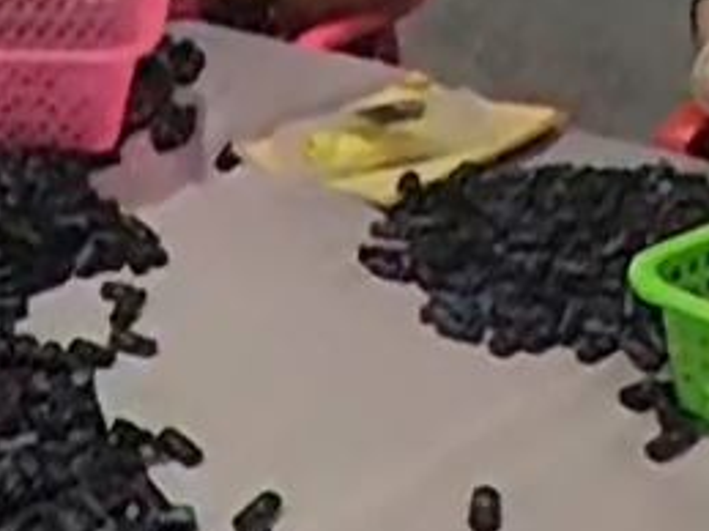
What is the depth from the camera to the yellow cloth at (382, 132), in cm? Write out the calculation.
Edges: (238, 153), (564, 115)
Real span parallel to the image plane ~ 22.7 cm
Span in pixels = sqrt((564 - 238)**2 + (153 - 115)**2) = 328 px
Focal length ~ 1670 px
Depth = focal length * real span / span in pixels = 1670 * 22.7 / 328 = 115.6 cm
